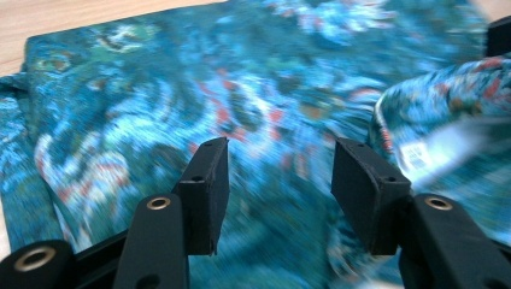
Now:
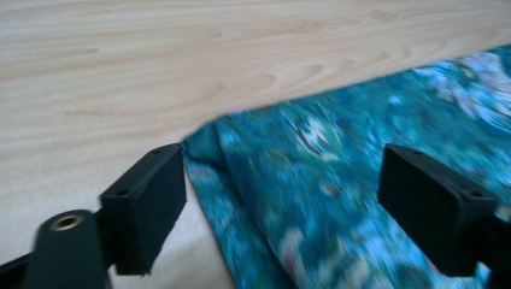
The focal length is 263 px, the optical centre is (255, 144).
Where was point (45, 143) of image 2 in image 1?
out of view
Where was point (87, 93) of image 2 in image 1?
out of view
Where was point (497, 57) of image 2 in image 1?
out of view
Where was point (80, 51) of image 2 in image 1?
out of view
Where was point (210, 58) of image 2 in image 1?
out of view
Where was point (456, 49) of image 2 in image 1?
out of view
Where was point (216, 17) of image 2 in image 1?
out of view
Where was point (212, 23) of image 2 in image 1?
out of view
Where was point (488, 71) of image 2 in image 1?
out of view
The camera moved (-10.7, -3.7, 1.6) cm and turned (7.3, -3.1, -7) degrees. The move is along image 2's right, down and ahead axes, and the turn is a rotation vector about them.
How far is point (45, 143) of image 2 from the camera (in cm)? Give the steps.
Match in image 1: out of view, so can't triangulate
Depth ≈ 14.0 cm
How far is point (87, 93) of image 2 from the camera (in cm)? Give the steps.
Match in image 1: out of view, so can't triangulate
Depth ≈ 16.5 cm
